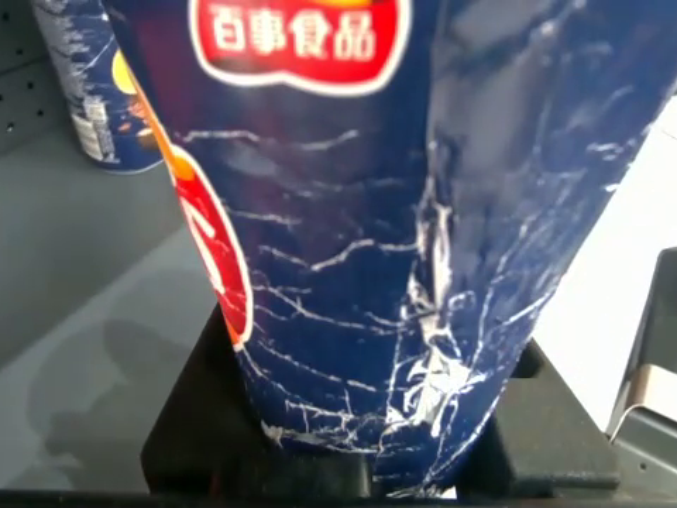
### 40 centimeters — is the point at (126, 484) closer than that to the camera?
Yes.

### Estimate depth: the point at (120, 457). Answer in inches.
8.9 inches.

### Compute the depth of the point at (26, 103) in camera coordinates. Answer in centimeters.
33.5 centimeters.

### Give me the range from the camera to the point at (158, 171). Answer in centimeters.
35.6 centimeters.

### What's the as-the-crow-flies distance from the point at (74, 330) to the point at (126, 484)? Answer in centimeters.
9.6 centimeters.

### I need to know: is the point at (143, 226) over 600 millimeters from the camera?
No.

